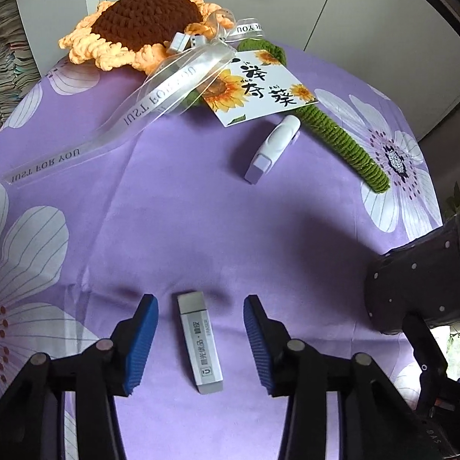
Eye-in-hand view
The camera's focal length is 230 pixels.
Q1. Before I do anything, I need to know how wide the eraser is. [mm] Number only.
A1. 16

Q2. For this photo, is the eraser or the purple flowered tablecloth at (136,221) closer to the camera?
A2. eraser

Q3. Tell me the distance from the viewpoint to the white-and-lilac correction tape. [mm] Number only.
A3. 154

